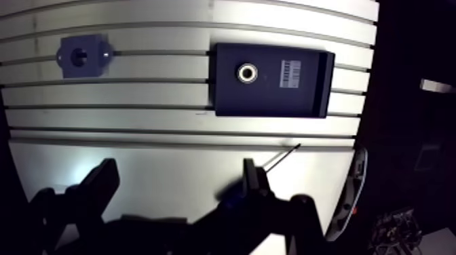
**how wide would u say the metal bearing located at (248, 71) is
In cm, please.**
3.4 centimeters

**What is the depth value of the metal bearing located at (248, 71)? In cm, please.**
44.2 centimeters

